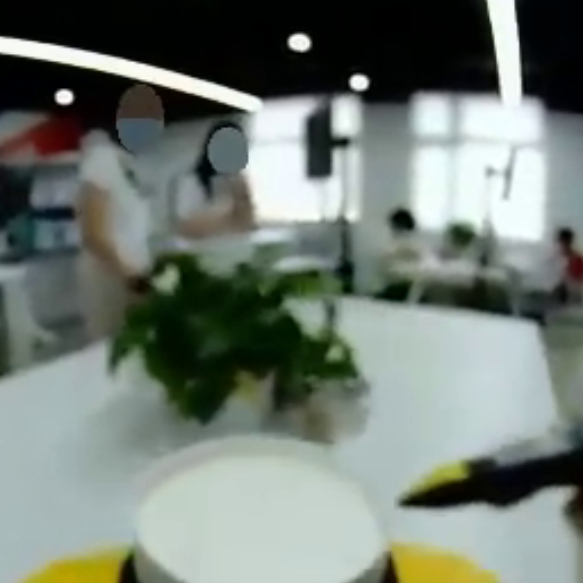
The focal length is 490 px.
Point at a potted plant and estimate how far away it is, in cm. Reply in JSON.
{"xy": [219, 338], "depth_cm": 67.3}
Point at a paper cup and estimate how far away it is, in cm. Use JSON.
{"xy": [260, 543], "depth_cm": 8.4}
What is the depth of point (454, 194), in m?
5.006
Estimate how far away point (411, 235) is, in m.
3.536
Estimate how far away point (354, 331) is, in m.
1.509
